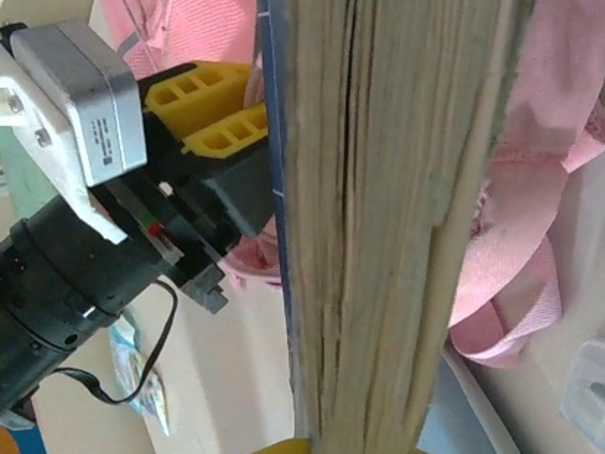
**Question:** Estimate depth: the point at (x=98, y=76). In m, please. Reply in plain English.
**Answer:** The camera is 0.185 m from the point at (x=98, y=76).

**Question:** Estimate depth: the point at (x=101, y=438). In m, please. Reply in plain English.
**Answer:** The camera is 0.853 m from the point at (x=101, y=438).

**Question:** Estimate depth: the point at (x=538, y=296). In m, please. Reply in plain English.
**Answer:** The camera is 0.248 m from the point at (x=538, y=296).

